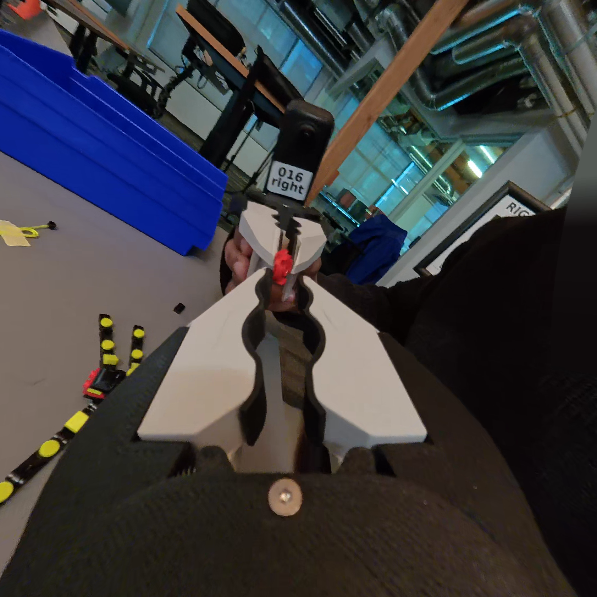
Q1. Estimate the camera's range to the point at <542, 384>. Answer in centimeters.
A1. Approximately 21.0 cm.

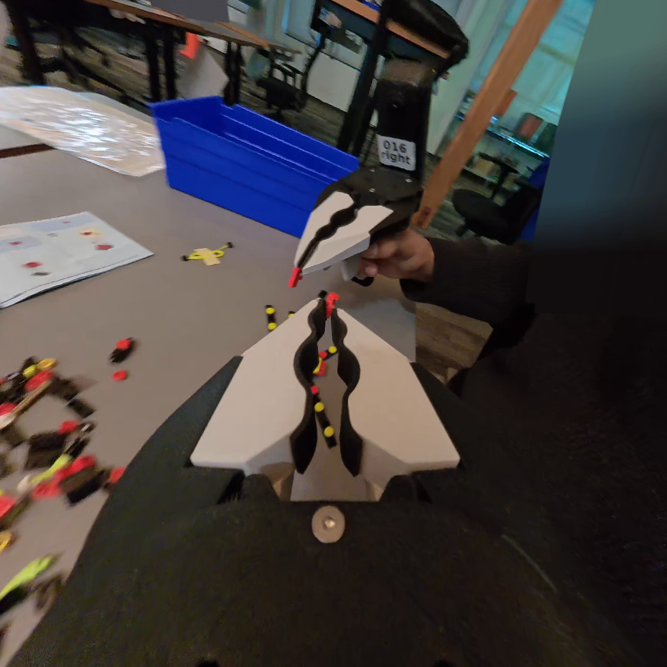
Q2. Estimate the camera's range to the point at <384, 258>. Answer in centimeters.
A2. Approximately 33.0 cm.

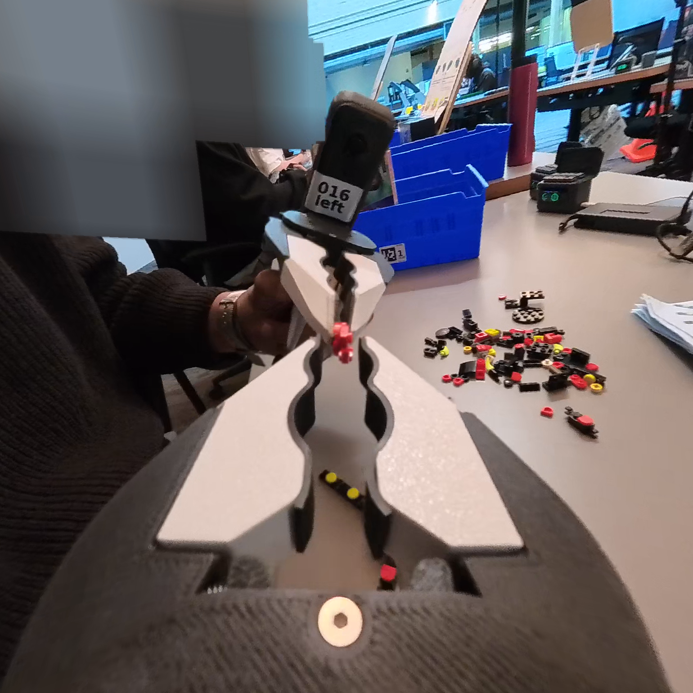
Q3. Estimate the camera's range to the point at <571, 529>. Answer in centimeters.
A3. Approximately 6.4 cm.

